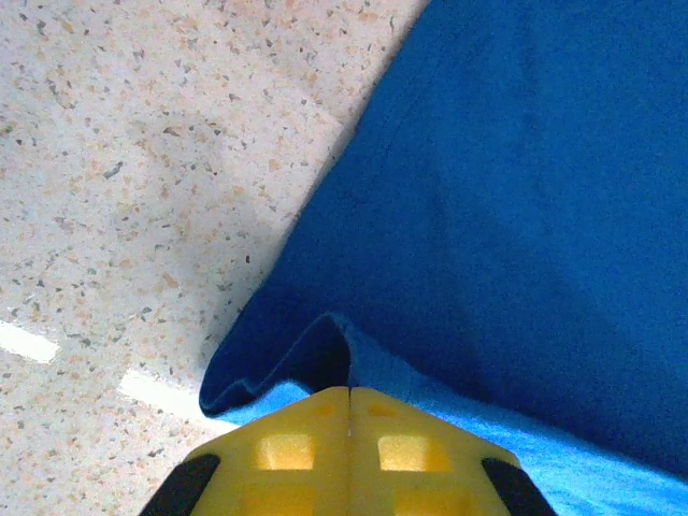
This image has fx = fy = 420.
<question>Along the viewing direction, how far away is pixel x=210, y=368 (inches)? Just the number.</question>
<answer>6.9</answer>
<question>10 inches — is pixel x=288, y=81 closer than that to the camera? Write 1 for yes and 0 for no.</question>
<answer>1</answer>
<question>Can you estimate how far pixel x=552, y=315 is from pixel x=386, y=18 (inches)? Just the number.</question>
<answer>6.8</answer>
